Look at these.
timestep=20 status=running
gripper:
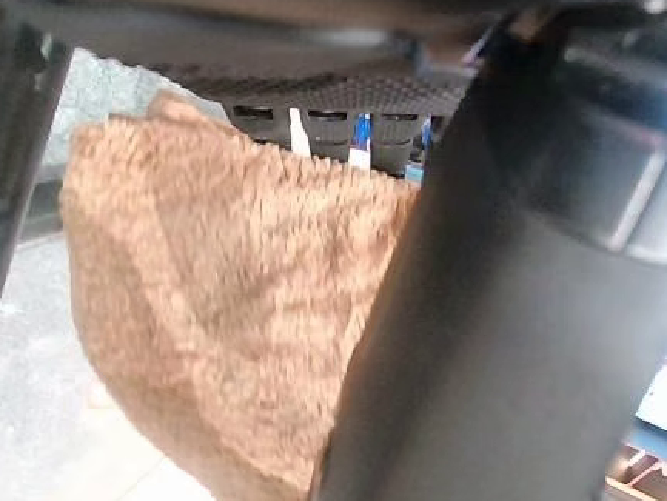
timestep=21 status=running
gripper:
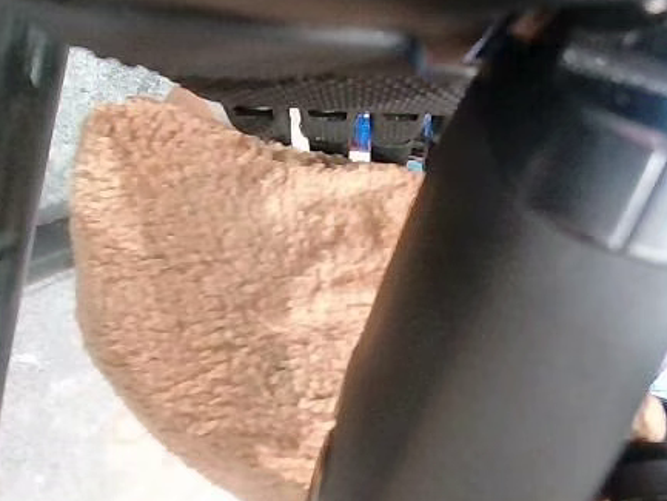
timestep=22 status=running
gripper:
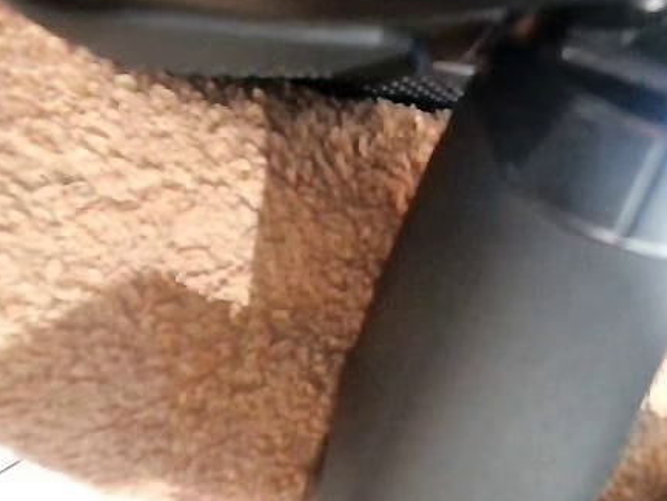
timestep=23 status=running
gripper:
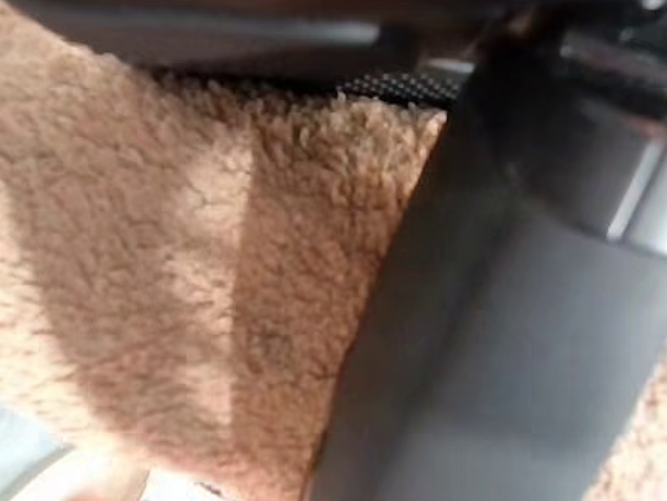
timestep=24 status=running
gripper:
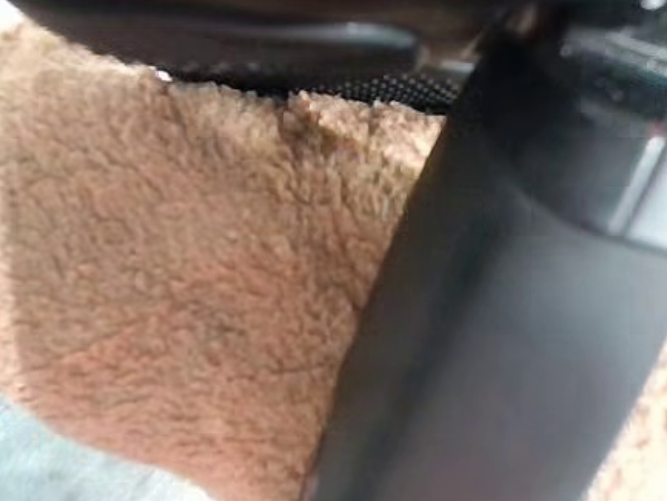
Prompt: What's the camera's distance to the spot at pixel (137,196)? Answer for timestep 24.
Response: Approximately 7.9 cm

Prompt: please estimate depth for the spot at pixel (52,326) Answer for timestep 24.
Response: Approximately 8.4 cm

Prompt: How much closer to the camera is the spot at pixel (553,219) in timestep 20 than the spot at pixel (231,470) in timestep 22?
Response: 2.7 cm

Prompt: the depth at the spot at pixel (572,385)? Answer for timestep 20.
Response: Approximately 6.6 cm

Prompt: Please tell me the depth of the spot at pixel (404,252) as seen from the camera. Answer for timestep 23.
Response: Approximately 7.5 cm

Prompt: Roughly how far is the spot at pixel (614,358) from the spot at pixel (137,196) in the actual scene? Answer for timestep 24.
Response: Approximately 7.5 cm

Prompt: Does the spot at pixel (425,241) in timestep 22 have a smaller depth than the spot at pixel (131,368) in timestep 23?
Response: Yep

